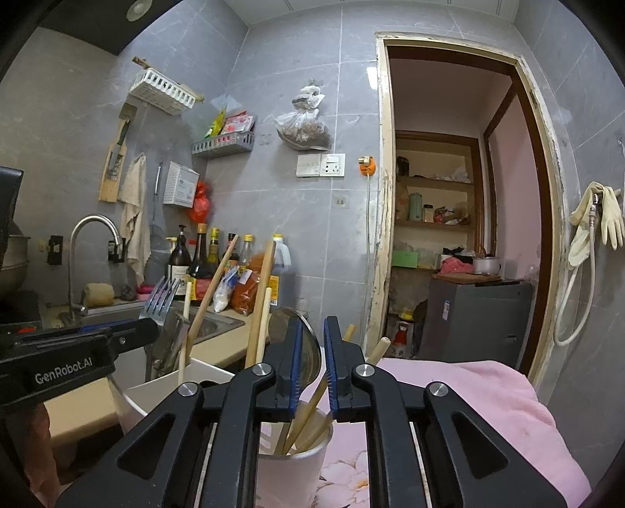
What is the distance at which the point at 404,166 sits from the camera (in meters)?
1.883

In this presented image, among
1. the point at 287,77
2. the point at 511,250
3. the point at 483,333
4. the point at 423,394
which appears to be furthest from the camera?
the point at 511,250

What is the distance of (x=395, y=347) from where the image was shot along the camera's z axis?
5.096ft

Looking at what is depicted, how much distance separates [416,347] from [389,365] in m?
1.352

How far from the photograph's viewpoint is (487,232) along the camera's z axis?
1.551 m

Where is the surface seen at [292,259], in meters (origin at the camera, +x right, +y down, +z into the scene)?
(-0.059, -0.005, 0.822)

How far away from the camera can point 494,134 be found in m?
1.253

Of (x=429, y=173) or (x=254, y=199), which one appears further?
(x=429, y=173)

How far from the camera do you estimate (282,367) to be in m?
0.083

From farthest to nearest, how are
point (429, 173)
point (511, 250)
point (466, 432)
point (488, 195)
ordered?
point (429, 173), point (488, 195), point (511, 250), point (466, 432)

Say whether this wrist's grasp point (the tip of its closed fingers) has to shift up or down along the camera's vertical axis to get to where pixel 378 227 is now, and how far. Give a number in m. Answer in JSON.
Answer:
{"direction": "up", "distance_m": 0.143}

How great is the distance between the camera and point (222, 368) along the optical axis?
38.8 cm

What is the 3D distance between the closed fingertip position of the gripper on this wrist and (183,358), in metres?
0.108

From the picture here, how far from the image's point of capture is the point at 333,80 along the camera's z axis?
76.5 cm

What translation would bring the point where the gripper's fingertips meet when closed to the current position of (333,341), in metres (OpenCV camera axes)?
(0.009, -0.002, -0.029)

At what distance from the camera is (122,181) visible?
58.2 centimetres

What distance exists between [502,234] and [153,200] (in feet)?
6.718

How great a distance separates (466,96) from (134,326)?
90.31 inches

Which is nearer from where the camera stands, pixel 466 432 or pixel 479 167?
pixel 466 432

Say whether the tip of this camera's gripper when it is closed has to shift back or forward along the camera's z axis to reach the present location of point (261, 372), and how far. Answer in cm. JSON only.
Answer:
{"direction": "back", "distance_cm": 5.2}

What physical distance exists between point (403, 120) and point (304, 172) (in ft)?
5.361

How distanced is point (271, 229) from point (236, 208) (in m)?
0.186

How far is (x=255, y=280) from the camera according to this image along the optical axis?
72.2cm

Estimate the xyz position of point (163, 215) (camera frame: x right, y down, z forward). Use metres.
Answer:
(-0.556, -0.170, 0.779)

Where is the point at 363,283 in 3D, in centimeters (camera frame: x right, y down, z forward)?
(16.9, 7.2, 75.1)

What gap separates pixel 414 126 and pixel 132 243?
221.5 centimetres
